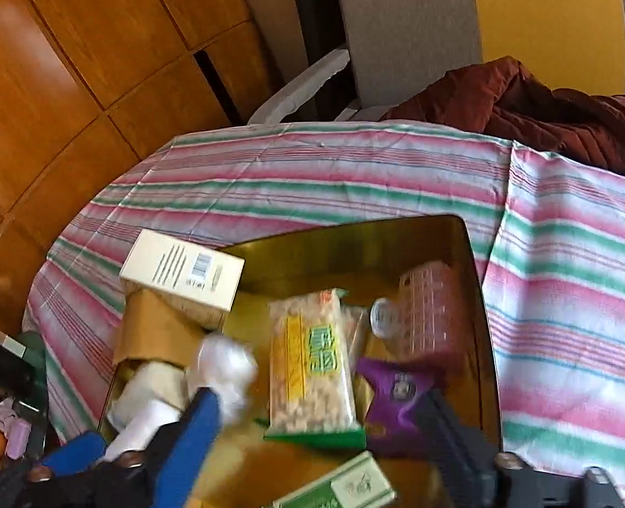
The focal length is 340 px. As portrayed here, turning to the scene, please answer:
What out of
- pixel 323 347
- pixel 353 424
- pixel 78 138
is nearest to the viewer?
pixel 353 424

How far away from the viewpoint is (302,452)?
0.194 m

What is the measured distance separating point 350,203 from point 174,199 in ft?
1.034

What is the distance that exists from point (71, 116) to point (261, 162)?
652 millimetres

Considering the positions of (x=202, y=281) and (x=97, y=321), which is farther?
(x=97, y=321)

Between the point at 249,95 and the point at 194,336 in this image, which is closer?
the point at 194,336

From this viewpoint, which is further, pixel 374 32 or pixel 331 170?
pixel 374 32

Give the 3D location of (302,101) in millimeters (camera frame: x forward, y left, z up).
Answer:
(721, 24, 356)

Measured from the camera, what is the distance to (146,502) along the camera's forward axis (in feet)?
0.183

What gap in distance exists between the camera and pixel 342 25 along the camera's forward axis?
2.841 feet

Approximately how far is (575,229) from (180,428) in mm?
318

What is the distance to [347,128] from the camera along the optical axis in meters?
0.453

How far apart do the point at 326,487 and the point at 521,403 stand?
13.2cm

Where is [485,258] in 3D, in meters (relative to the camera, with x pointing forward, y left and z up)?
(0.244, -0.138, 0.000)

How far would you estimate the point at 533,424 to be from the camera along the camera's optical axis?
0.153 m

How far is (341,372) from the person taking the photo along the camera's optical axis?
0.612ft

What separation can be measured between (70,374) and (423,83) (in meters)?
0.975

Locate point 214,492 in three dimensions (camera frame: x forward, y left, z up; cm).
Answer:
(19.0, 7.3, -16.9)

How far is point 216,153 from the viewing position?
0.566 meters

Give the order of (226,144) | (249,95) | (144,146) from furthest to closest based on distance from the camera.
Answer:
(249,95)
(144,146)
(226,144)

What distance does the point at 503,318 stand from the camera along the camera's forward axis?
211 millimetres

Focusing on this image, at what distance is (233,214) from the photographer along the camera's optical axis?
40.8 centimetres

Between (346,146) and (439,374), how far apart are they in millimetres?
321
